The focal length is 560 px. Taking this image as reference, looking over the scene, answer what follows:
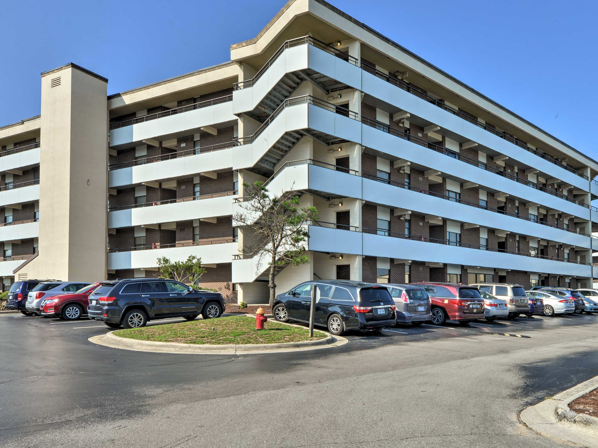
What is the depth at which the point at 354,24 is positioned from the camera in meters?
32.0

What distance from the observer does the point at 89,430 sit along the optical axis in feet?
21.3

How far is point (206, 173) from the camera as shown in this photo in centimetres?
3698

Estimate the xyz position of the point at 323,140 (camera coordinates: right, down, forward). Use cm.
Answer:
(138, -475, 3157)

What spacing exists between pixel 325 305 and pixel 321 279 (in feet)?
16.5

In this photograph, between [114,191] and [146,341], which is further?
[114,191]

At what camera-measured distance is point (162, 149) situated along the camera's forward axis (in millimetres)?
41254

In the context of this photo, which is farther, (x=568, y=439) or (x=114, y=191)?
(x=114, y=191)

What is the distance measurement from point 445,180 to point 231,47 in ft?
59.6

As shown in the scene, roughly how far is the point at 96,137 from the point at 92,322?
21519 mm

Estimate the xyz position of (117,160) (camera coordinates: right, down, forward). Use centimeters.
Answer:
(-1399, -489, 4331)

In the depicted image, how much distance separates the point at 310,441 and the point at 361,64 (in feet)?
96.8

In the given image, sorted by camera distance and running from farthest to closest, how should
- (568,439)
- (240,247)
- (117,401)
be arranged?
(240,247)
(117,401)
(568,439)

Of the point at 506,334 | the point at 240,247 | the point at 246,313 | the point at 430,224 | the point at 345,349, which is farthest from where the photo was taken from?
the point at 430,224

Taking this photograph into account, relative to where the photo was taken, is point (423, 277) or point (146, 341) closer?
point (146, 341)

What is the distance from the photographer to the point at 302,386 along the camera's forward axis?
30.4 feet

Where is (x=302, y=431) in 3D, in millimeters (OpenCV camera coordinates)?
(48, 2372, 6367)

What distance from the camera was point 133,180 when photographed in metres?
40.4

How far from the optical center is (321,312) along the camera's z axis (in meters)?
18.1

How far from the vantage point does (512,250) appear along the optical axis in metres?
50.0

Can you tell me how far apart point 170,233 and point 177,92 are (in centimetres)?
1005

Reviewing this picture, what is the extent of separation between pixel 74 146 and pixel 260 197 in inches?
696

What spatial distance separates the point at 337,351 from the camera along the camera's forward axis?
14111mm
